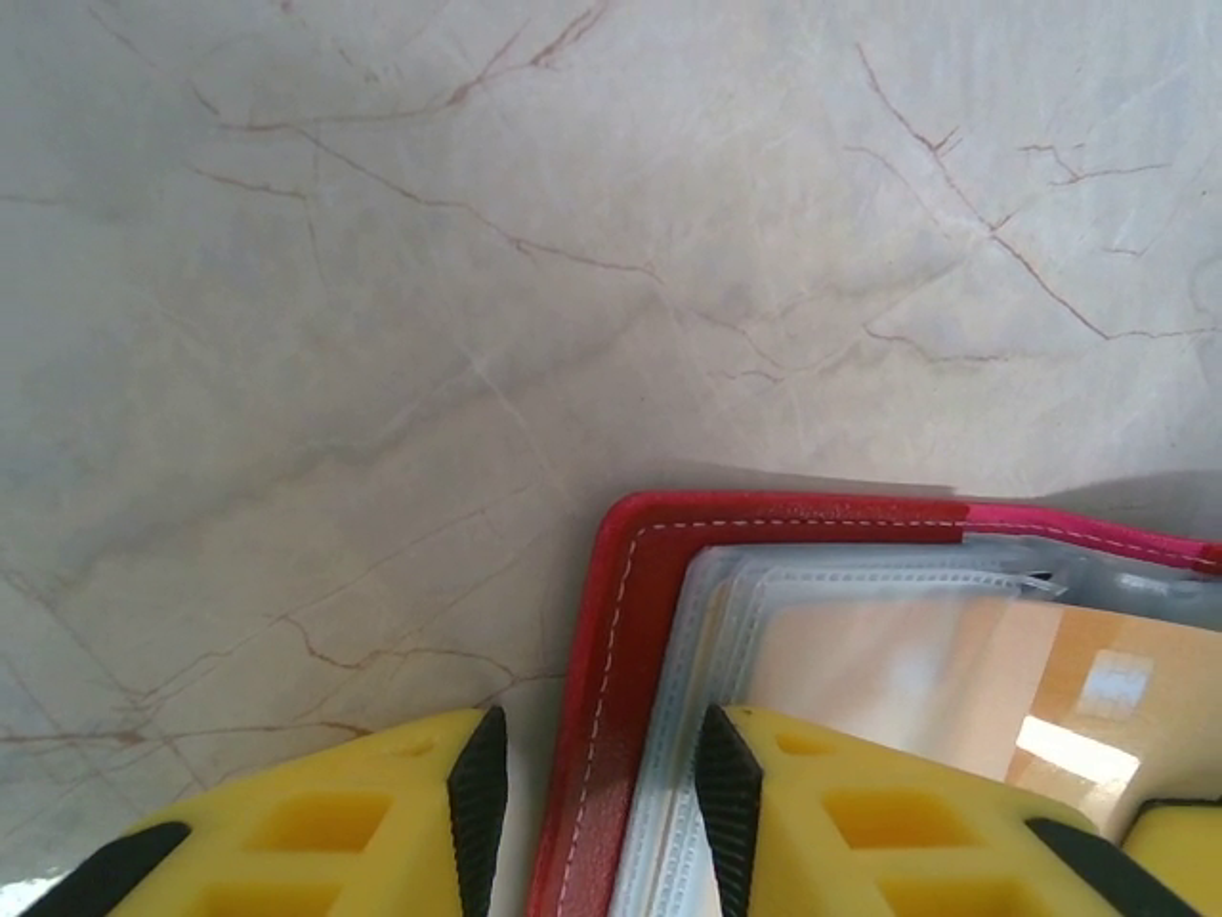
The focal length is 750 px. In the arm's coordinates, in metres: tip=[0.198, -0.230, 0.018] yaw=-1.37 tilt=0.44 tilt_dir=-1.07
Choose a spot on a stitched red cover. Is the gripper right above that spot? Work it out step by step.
Stitched red cover: pixel (652, 535)
Spot straight below the gripper: (603, 739)
Offset right in the image ≈ 0.007 m
Offset up in the image ≈ 0.027 m
Image right, in the arm's axes = (cos(yaw), sin(yaw)) = (cos(-1.37), sin(-1.37)) = (0.199, -0.980)
Image up, in the arm's axes = (-sin(yaw), cos(yaw)) = (0.980, 0.199)
Move = offset right · image right + offset up · image up = 0.007 · (0.199, -0.980) + 0.027 · (0.980, 0.199) = (0.028, -0.001) m
Goal = tip + move = (0.198, -0.230) + (0.028, -0.001) = (0.226, -0.231) m
Distance to move = √(0.028² + (-0.001)²) = 0.028 m
Lined up (within 0.02 m)? 0.028 ≥ 0.02, so no
